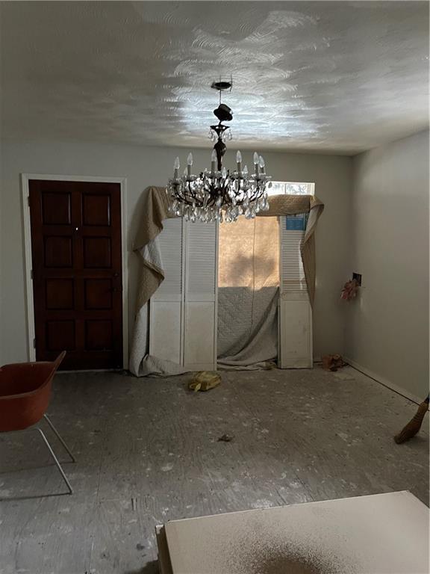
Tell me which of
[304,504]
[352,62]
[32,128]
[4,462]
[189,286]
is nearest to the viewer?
[304,504]

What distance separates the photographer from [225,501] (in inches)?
93.9

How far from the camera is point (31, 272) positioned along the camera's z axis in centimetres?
434

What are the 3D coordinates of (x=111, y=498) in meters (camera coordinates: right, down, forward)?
(-0.60, 1.23, 2.40)

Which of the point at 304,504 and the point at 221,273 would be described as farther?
the point at 221,273

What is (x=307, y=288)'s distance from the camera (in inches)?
190

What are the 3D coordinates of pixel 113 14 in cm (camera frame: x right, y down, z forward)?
(-44, -117, 177)

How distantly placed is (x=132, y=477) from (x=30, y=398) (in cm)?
85

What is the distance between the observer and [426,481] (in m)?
2.58

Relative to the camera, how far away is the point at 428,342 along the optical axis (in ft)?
11.9

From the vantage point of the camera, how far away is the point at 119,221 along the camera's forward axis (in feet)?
14.7

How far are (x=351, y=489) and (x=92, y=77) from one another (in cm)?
294

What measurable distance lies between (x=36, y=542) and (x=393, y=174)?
415 cm

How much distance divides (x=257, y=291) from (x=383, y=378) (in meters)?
1.65

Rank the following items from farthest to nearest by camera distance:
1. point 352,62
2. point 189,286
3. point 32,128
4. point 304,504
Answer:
point 189,286, point 32,128, point 352,62, point 304,504

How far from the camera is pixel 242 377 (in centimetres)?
448

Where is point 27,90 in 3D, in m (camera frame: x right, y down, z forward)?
(-1.24, -1.30, 2.72)

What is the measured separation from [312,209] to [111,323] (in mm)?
2624

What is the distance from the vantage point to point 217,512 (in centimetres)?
229

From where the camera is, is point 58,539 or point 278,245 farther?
point 278,245

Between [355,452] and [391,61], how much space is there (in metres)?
2.50

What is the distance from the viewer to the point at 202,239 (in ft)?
15.1
